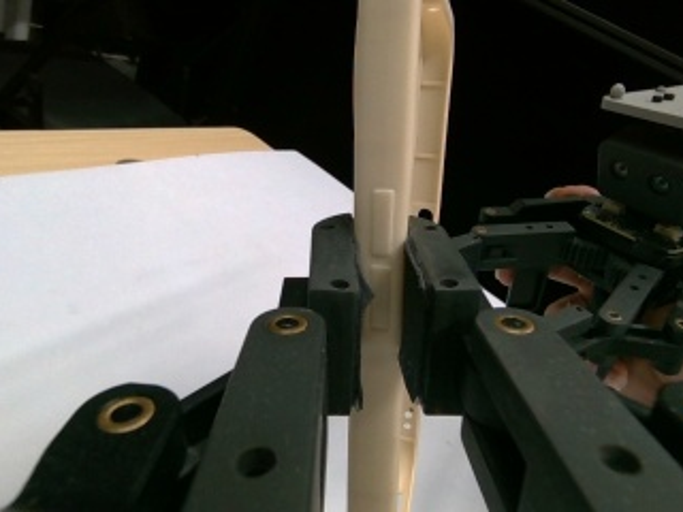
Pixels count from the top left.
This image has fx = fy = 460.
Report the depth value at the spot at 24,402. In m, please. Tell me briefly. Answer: Close to 0.232 m.
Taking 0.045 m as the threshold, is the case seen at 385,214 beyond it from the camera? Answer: yes
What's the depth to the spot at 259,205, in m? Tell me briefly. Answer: 0.496 m.
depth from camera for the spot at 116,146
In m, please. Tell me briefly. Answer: About 0.499 m.
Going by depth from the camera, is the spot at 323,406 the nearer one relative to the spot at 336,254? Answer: yes
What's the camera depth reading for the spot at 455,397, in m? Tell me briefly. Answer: Around 0.088 m.
